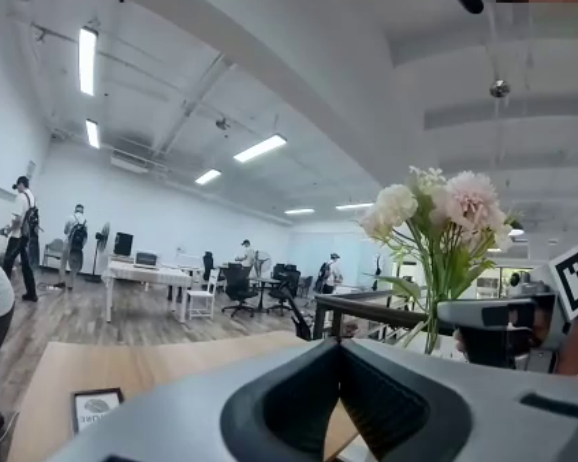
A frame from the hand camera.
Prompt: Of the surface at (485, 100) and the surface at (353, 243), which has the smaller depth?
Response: surface at (485, 100)

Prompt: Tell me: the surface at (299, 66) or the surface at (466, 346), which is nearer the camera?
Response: surface at (466, 346)

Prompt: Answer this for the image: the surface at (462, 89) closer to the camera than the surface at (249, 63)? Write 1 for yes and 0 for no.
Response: 0

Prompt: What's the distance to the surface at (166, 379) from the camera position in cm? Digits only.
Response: 53.8

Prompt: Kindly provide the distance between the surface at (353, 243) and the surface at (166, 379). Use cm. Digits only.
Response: 512.2

